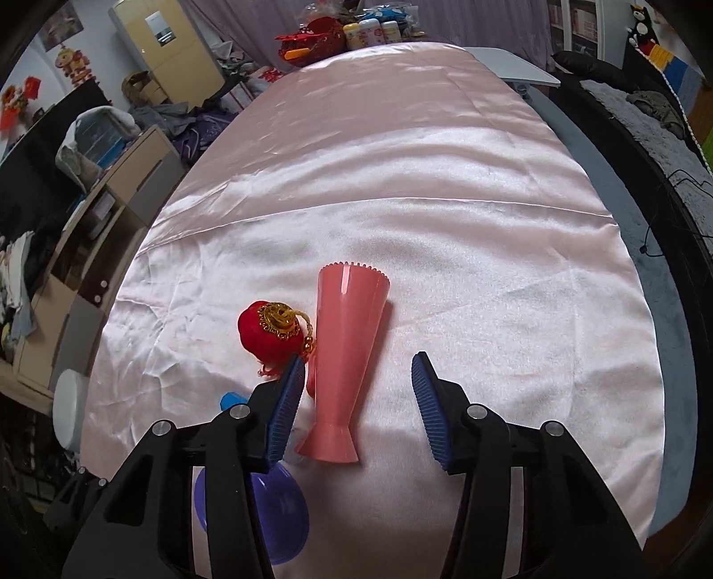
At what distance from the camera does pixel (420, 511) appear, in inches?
approx. 3.7 in

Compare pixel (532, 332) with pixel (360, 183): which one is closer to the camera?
pixel (532, 332)

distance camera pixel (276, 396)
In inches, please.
approx. 3.4 in

